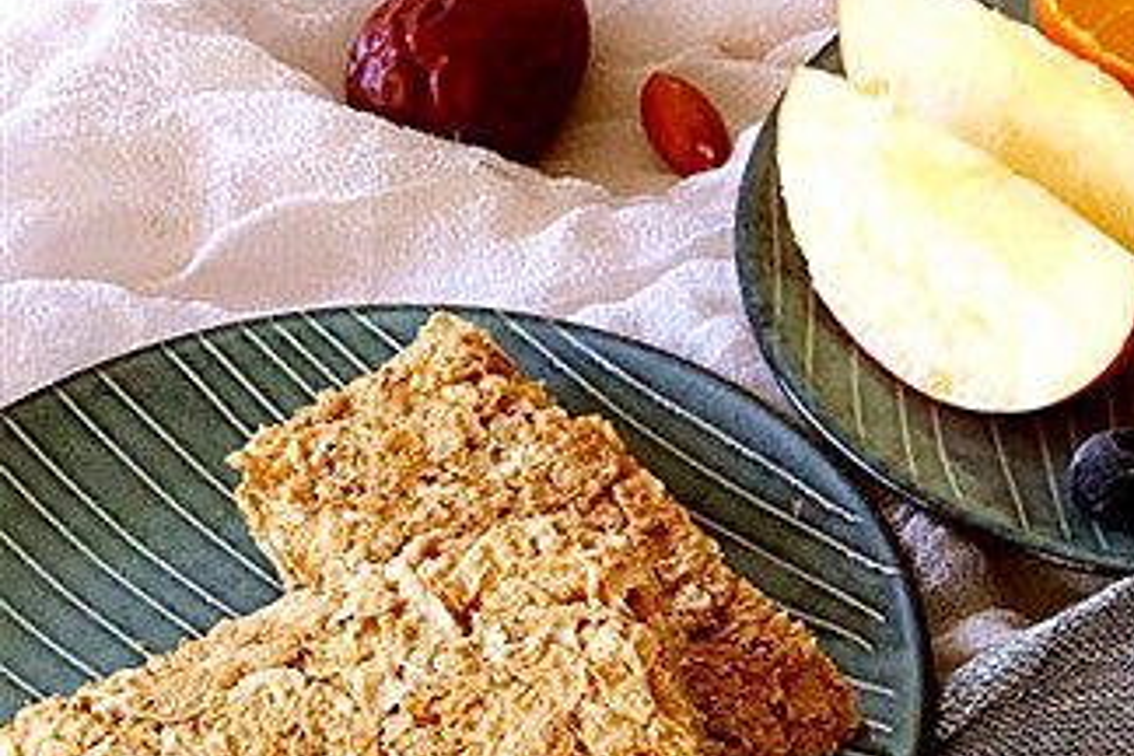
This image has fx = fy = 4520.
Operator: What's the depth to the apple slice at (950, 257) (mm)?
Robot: The camera is 673 mm from the apple slice at (950, 257).
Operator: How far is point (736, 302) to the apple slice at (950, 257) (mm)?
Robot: Straight line: 41 mm.
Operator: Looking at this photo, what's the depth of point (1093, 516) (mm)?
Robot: Roughly 651 mm from the viewpoint.
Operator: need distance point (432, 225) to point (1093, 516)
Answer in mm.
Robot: Somewhere around 126 mm.
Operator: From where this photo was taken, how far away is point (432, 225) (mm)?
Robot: 707 mm.
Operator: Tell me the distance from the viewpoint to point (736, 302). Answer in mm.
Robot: 697 mm or so.
